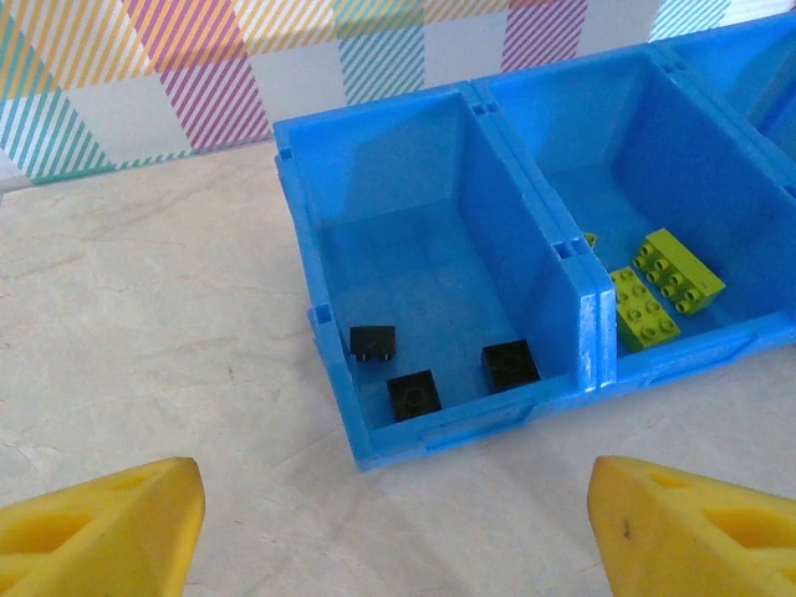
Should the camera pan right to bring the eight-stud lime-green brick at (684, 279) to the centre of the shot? yes
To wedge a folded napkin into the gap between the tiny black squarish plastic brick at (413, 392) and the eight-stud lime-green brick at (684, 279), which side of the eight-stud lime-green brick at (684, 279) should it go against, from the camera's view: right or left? left
